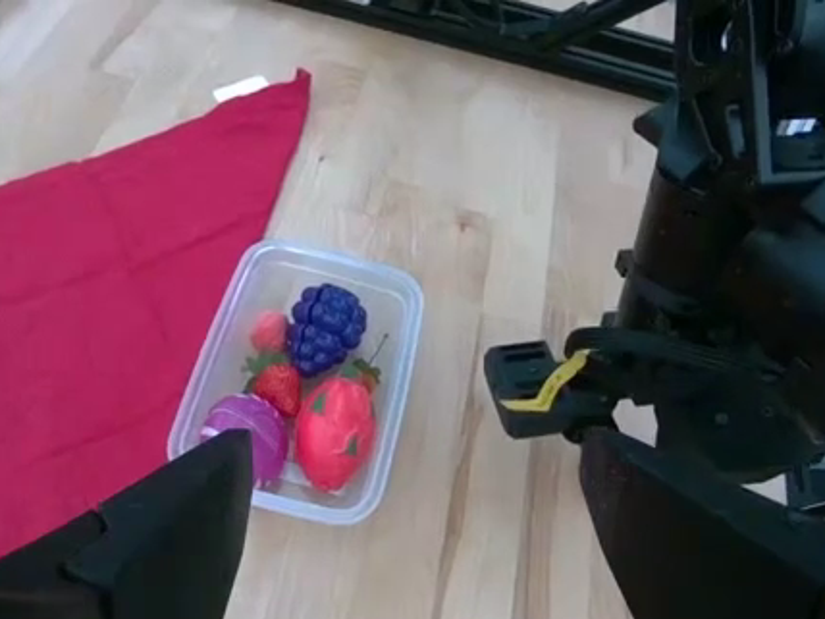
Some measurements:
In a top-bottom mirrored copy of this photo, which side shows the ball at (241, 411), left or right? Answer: Left.
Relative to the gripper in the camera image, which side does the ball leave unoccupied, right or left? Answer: Right.
